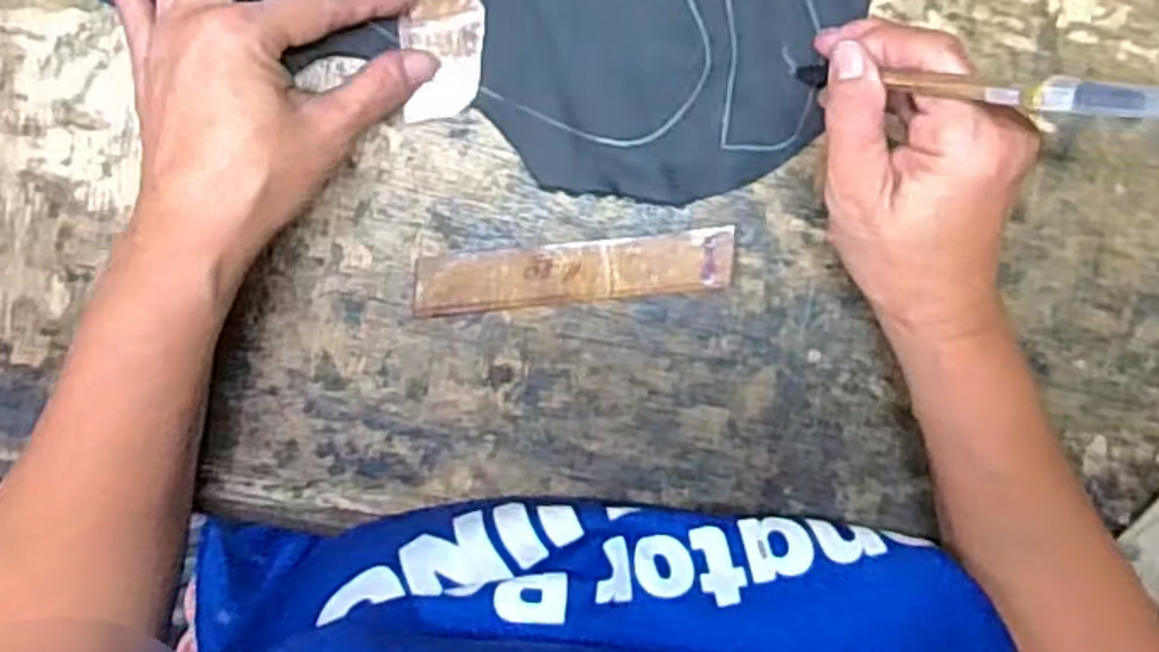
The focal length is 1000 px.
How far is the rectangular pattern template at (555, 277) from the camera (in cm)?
39.7
